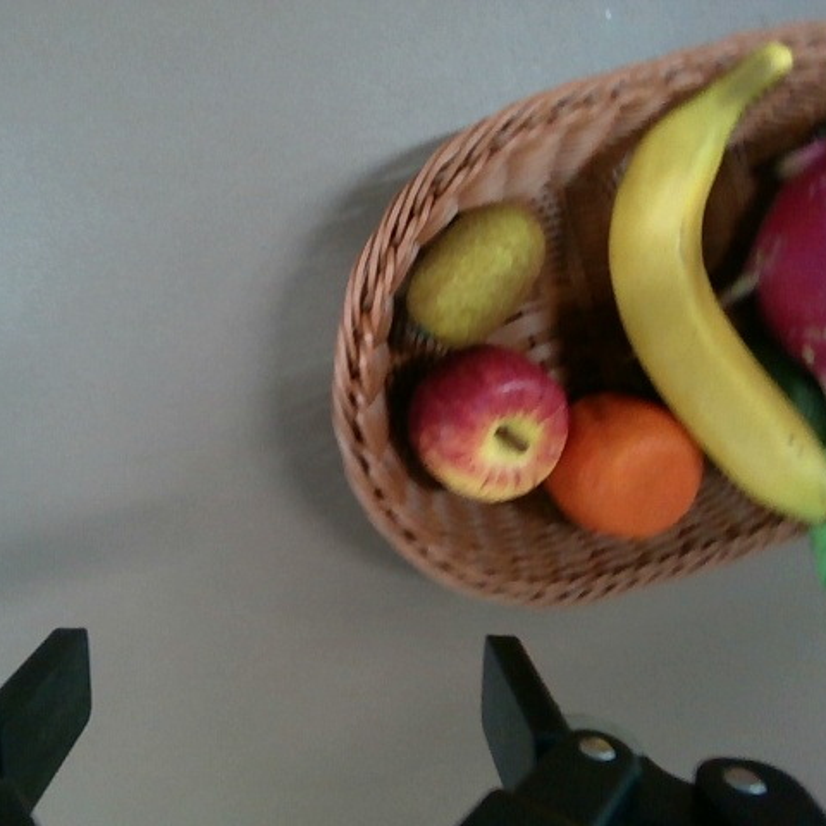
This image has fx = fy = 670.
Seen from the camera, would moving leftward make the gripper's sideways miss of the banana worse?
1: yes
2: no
1

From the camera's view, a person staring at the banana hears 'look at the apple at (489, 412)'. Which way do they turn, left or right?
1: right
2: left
2

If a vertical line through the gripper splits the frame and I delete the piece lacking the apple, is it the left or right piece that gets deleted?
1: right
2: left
2

